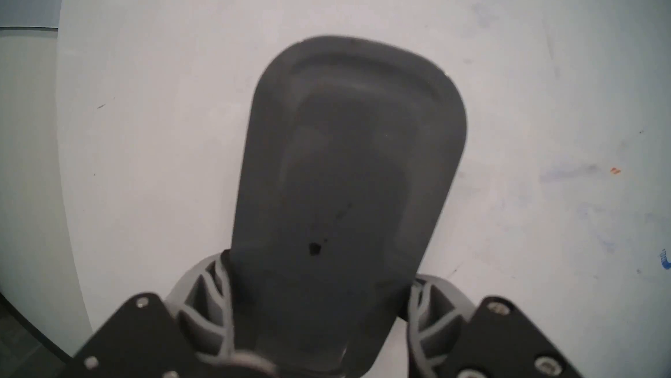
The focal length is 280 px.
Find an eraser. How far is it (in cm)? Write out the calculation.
Position in the image: (338, 207)
Endpoints: (238, 189), (432, 234)
Apparent size = sqrt((432 - 238)**2 + (234 - 189)**2) = 199 px
True size ~ 6.5 cm
Distance = focal length * true size / apparent size = 280 * 6.5 / 199 = 9.1 cm
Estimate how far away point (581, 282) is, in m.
0.096
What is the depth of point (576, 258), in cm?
9.3
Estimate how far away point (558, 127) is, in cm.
8.2
